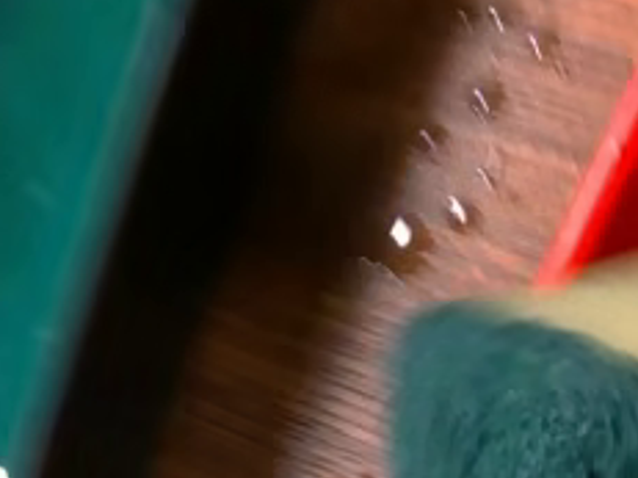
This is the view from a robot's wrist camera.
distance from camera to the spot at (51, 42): 16 centimeters
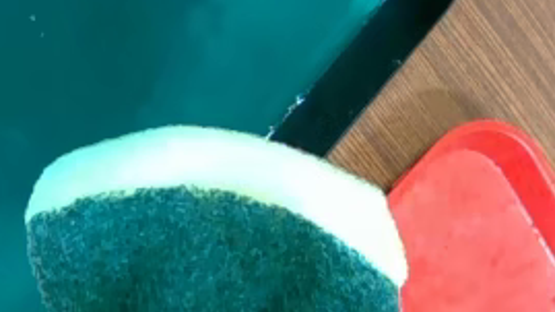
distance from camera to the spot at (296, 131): 28 centimeters
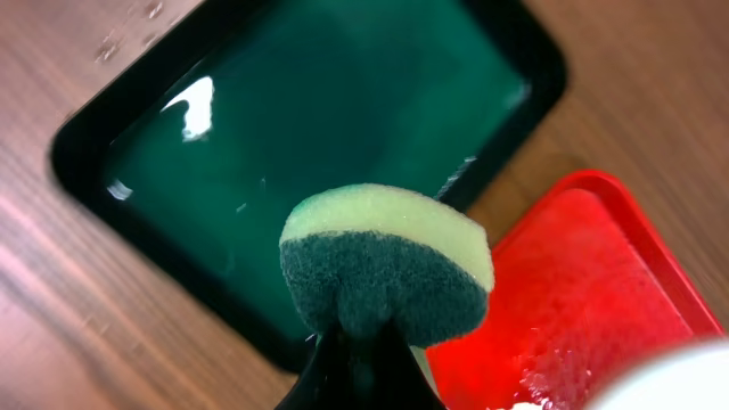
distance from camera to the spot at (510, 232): 27 centimeters
